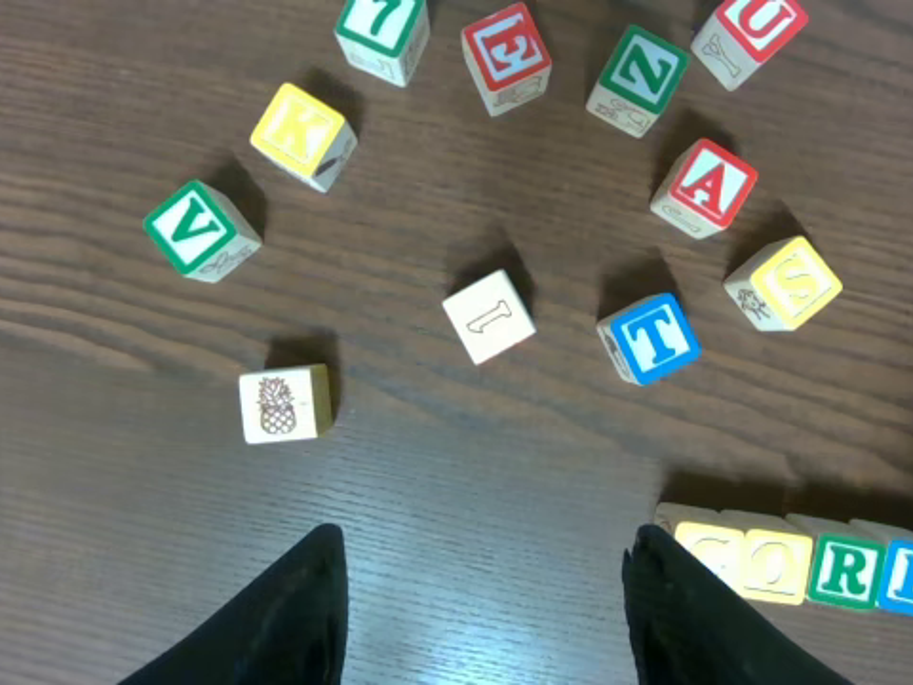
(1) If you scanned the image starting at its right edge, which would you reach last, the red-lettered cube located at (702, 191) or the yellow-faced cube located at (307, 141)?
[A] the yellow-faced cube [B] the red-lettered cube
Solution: A
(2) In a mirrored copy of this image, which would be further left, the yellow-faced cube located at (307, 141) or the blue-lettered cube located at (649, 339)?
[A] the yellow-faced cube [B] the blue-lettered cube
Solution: B
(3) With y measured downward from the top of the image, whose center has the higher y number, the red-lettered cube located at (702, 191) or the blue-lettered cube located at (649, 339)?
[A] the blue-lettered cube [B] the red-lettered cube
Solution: A
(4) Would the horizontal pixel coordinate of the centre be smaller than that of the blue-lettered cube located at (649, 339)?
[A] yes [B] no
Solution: A
